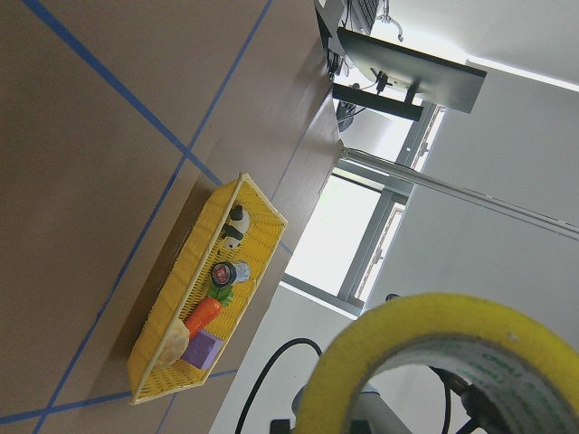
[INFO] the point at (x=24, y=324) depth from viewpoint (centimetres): 46.1
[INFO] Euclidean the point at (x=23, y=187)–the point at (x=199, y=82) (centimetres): 27.3
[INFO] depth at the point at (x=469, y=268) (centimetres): 231.4
